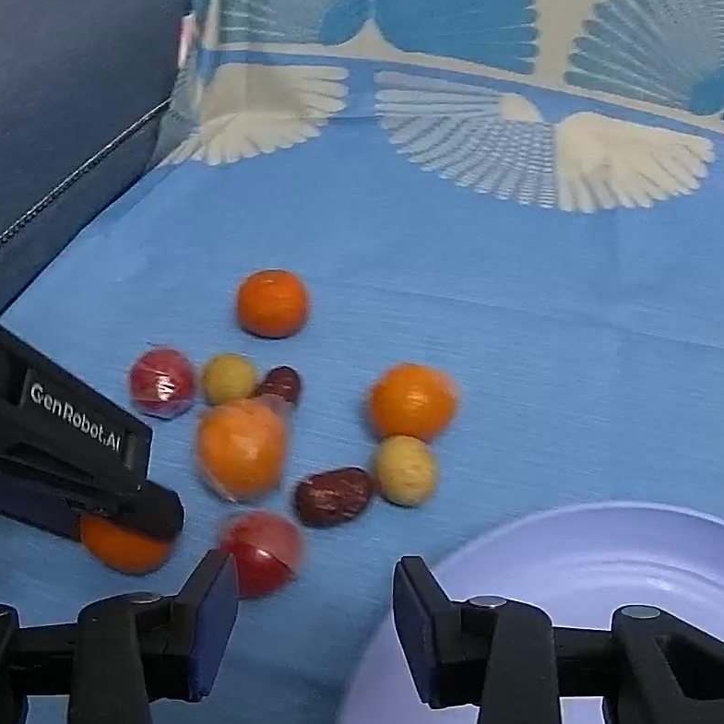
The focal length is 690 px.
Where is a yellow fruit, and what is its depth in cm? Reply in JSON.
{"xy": [406, 470], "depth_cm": 27.5}
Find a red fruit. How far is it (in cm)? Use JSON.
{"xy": [263, 540], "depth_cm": 25.3}
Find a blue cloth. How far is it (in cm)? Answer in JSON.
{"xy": [688, 350], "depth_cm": 32.8}
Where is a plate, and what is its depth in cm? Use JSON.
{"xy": [580, 562], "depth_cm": 24.3}
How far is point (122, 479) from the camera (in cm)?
19.1
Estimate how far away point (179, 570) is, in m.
0.270
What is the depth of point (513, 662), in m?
0.078
